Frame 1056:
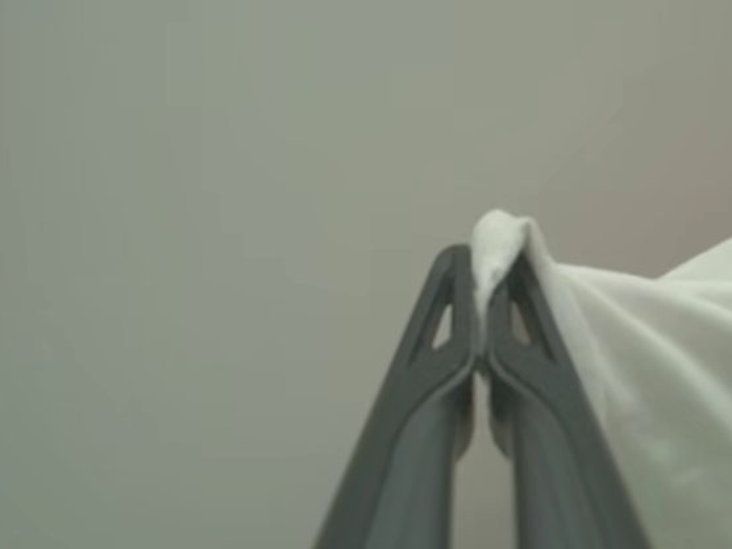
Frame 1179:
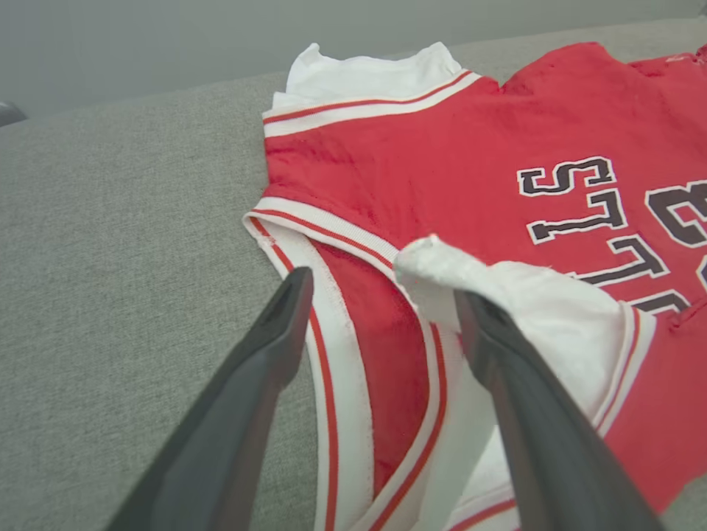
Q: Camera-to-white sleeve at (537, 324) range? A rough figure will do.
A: approx. 15 cm
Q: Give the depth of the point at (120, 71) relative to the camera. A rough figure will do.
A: approx. 46 cm
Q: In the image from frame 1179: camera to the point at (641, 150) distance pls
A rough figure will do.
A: approx. 22 cm
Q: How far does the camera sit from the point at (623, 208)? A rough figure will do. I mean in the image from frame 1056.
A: approx. 39 cm
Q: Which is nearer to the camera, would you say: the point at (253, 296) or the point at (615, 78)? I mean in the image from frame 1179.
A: the point at (253, 296)
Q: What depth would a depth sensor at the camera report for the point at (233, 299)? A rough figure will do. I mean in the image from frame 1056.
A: approx. 40 cm
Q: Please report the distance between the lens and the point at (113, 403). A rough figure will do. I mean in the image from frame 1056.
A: approx. 42 cm
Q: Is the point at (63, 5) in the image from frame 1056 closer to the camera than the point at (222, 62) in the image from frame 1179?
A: yes
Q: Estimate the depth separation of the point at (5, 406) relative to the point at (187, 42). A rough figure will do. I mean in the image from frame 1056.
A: approx. 7 cm
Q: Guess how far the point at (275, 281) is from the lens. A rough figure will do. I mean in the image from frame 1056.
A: approx. 40 cm
